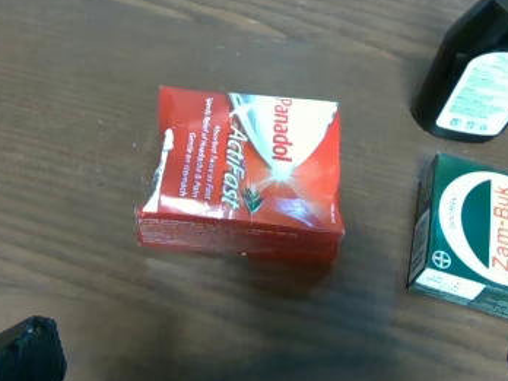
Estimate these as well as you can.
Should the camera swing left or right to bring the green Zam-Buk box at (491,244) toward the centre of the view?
right

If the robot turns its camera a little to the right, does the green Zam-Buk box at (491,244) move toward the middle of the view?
yes

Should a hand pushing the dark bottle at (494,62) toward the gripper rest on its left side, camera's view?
no

